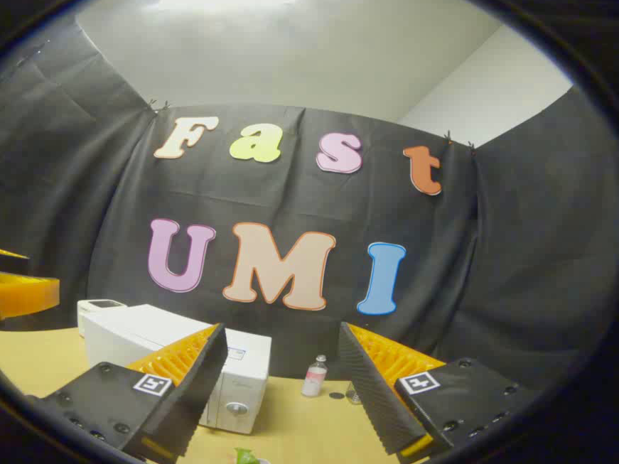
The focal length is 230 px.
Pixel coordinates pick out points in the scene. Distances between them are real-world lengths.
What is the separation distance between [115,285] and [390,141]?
4.669ft

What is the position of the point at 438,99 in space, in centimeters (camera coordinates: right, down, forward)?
(120.5, -132.8, 145.4)

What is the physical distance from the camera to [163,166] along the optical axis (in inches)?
32.45

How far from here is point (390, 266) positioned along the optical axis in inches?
31.44

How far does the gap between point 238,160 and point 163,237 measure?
1.533ft

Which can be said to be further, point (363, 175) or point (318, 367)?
point (363, 175)

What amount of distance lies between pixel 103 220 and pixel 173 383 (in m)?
1.11

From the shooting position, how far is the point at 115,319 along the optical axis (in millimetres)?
344

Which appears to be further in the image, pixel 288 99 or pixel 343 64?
pixel 288 99

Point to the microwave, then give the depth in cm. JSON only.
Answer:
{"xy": [245, 379], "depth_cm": 31.4}

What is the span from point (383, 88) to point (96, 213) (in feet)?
8.32

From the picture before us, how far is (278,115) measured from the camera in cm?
95.1

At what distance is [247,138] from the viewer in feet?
2.94

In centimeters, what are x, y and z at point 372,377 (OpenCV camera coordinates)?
(3.2, 7.7, 8.3)

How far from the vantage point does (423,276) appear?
0.80m

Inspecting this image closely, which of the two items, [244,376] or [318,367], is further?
[318,367]

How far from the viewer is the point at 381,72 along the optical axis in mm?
1537

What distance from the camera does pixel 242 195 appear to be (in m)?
0.82
